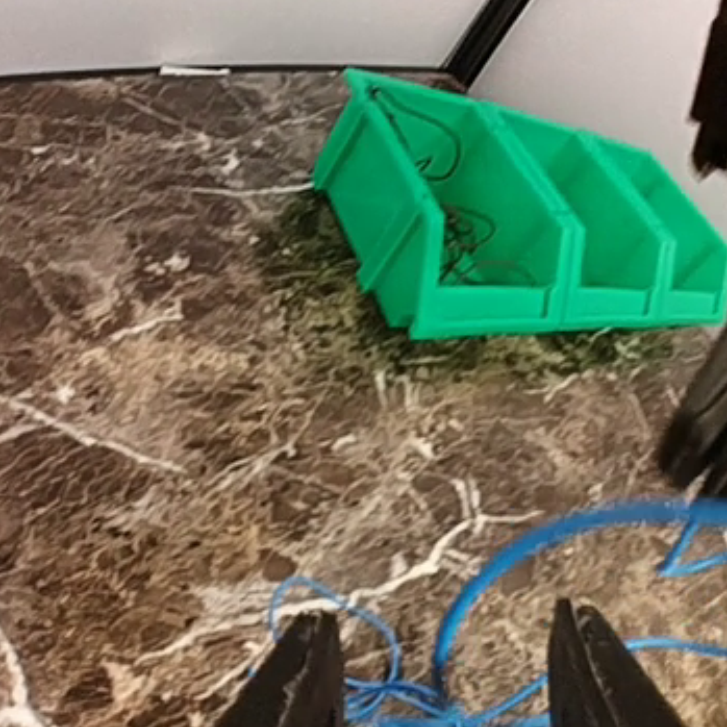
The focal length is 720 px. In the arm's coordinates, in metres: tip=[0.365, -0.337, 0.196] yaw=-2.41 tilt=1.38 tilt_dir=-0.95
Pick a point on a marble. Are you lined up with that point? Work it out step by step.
Marble: pixel (98, 394)
Spot straight below the gripper: below the image
Error right in the image ≈ -0.071 m
Error up in the image ≈ 0.154 m
Image right, in the arm's axes = (cos(yaw), sin(yaw)) = (cos(-2.41), sin(-2.41)) = (-0.744, -0.668)
Image up, in the arm's axes = (-sin(yaw), cos(yaw)) = (0.668, -0.744)
Move = error right × image right + error up × image up = -0.071 × (-0.744, -0.668) + 0.154 × (0.668, -0.744) = (0.156, -0.067) m
New position = tip + move = (0.365, -0.337) + (0.156, -0.067) = (0.521, -0.404) m
Length of the move = √(0.156² + (-0.067)²) = 0.170 m
Lined up (within 0.02 m)? 0.170 ≥ 0.02, so no
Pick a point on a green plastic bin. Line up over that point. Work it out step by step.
Green plastic bin: pixel (492, 219)
Spot straight below the gripper: below the image
Error right in the image ≈ 0.119 m
Error up in the image ≈ 0.373 m
Image right, in the arm's axes = (cos(yaw), sin(yaw)) = (cos(-2.41), sin(-2.41)) = (-0.744, -0.668)
Image up, in the arm's axes = (-sin(yaw), cos(yaw)) = (0.668, -0.744)
Move = error right × image right + error up × image up = 0.119 × (-0.744, -0.668) + 0.373 × (0.668, -0.744) = (0.161, -0.357) m
New position = tip + move = (0.365, -0.337) + (0.161, -0.357) = (0.526, -0.694) m
Length of the move = √(0.161² + (-0.357)²) = 0.392 m
Lined up to begin with (within 0.02 m)? 0.392 ≥ 0.02, so no
